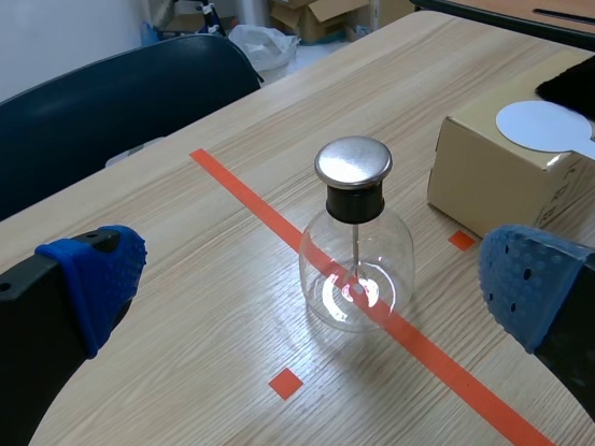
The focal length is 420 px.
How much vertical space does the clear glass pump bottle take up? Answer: Approx. 0.153 meters
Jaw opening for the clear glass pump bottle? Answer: Approx. 0.081 meters
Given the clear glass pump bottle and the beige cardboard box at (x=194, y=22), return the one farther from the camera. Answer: The beige cardboard box
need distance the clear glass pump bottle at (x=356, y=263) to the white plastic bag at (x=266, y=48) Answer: Approx. 1.955 meters
